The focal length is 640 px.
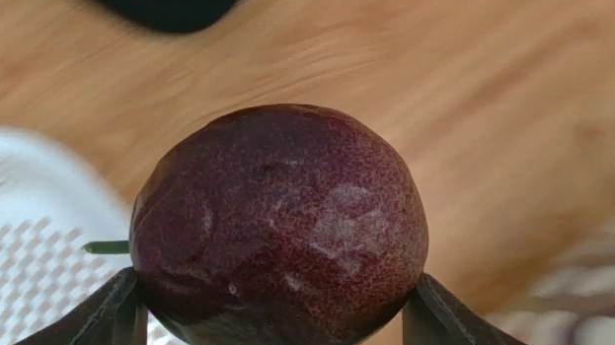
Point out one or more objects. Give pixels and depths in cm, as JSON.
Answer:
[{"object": "dark purple round fruit", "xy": [278, 233], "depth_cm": 12.2}]

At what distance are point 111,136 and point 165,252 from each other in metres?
0.31

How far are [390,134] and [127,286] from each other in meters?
0.34

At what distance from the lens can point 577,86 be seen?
46.8 centimetres

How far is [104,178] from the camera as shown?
41.6cm

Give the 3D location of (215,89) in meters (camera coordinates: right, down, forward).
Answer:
(-0.062, -0.056, 0.432)

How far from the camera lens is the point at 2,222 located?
40.1 centimetres

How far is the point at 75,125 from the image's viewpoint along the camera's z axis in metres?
0.42

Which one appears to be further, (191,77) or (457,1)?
(457,1)

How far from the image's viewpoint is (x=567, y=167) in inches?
18.13

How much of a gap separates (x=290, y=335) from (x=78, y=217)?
318mm

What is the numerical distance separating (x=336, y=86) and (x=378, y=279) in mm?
327

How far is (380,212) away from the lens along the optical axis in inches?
5.06

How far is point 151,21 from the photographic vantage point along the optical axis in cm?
41.8

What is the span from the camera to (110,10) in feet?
1.36

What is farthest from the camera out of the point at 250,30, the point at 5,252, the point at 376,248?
the point at 250,30

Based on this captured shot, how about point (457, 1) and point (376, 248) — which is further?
point (457, 1)

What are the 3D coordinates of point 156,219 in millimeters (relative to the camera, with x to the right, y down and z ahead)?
(-31, 10, 130)
